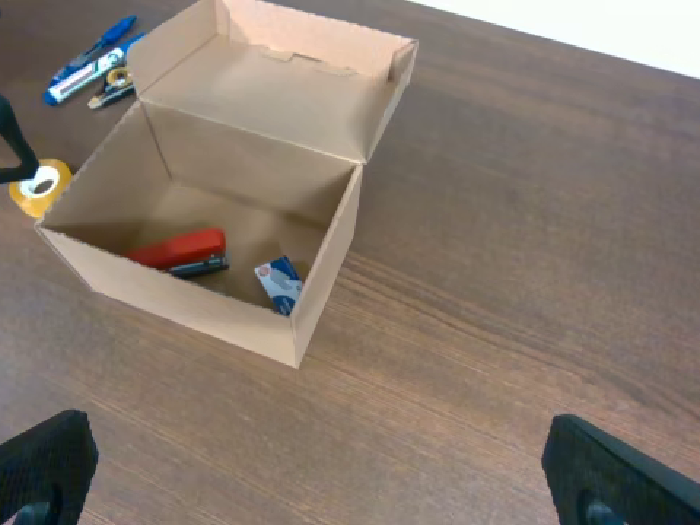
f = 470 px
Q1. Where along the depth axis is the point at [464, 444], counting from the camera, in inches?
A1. 14.0 inches

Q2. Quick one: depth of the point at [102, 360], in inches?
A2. 14.4 inches

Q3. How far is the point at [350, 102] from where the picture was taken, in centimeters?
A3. 40.1 centimeters

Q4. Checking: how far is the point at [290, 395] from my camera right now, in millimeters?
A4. 363 millimeters

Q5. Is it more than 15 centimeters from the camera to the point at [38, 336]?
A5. yes

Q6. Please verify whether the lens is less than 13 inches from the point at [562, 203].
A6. no

